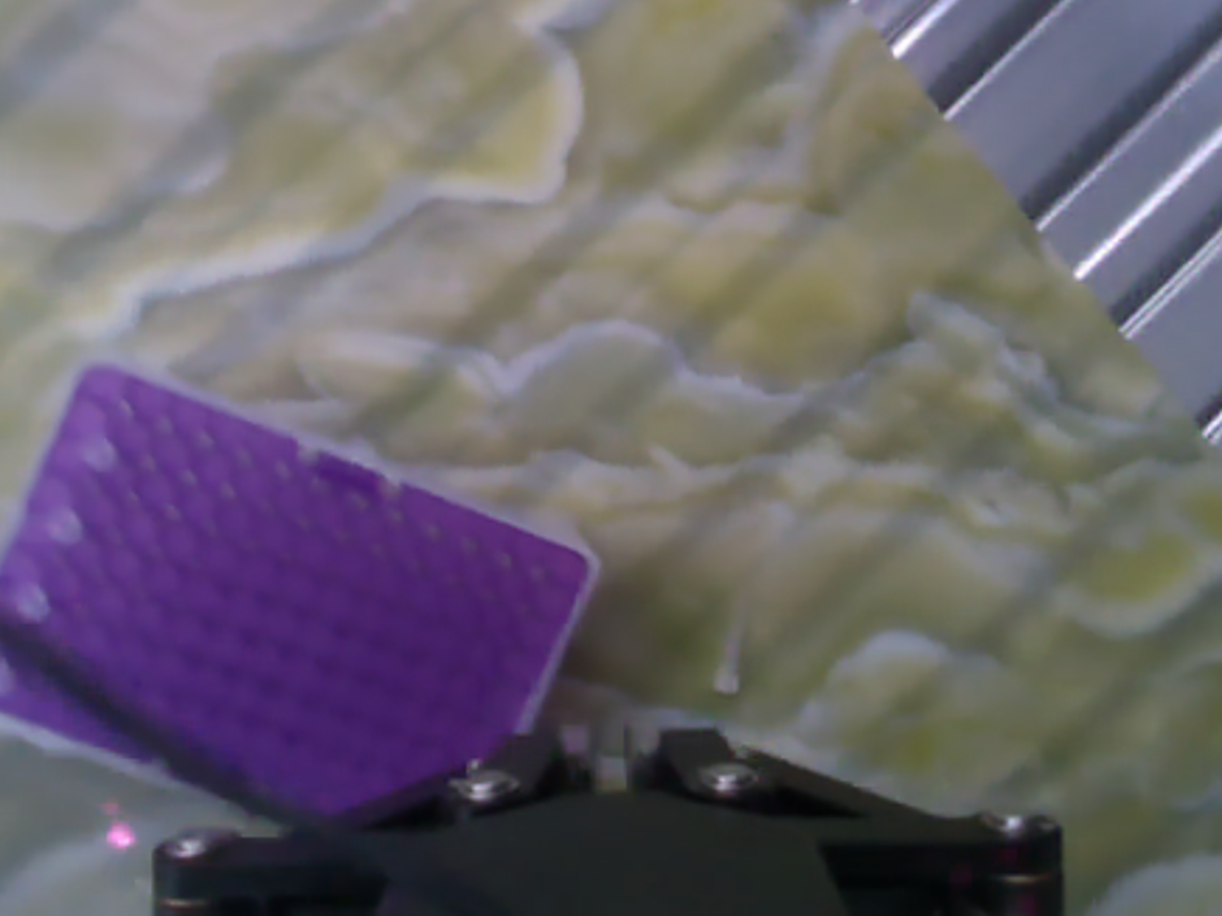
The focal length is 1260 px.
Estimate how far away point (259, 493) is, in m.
0.281
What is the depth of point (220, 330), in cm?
31.9
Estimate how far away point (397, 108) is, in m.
0.321
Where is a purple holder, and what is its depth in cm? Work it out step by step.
Pixel: (321, 619)
Edge pixels: (21, 508), (532, 713)
Apparent size = √((532 - 21)² + (713 - 508)²) = 551 px
True size ≈ 12.0 cm
Distance from the camera = focal length · true size / apparent size = 1260 · 12.0 / 551 = 27.4 cm
